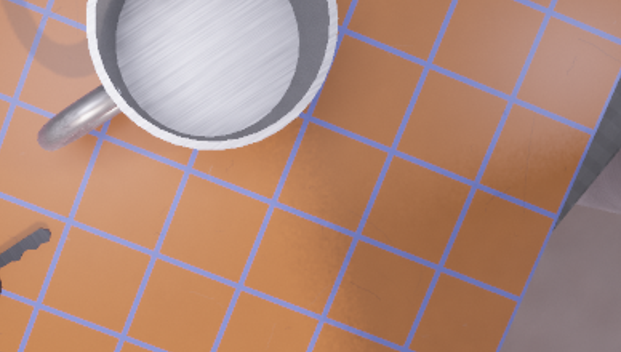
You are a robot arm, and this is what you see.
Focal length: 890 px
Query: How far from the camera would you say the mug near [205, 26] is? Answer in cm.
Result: 40.2
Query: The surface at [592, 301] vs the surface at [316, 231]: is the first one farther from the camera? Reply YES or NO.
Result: YES
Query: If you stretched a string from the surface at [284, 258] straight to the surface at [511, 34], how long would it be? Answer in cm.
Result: 14.6
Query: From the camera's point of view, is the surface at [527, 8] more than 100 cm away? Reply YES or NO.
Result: NO
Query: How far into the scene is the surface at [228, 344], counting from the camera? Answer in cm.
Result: 41.7
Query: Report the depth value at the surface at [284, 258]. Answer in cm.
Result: 41.8
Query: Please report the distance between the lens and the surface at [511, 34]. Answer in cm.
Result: 42.6
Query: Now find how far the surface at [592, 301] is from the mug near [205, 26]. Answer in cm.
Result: 77.5
